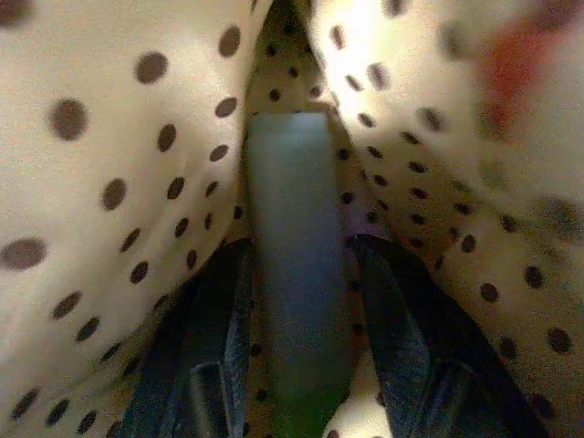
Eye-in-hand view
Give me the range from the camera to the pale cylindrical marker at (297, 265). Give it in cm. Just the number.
9.3

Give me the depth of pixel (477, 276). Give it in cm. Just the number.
8.1

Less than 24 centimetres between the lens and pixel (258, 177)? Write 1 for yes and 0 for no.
1

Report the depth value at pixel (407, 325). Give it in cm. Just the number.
6.9

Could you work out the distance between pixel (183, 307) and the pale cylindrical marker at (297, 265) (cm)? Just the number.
3.3

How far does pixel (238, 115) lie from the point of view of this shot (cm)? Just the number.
7.7

